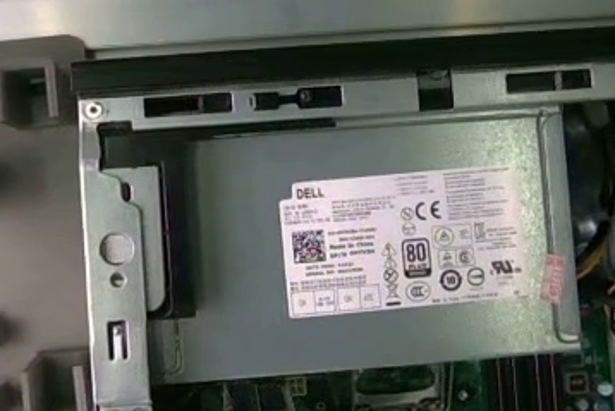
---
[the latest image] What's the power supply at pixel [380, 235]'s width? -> 77mm.
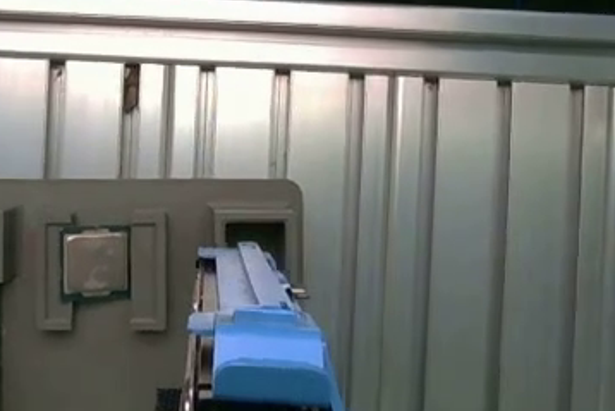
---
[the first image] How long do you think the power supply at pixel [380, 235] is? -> 122mm.
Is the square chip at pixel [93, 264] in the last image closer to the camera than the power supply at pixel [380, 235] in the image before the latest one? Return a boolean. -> False
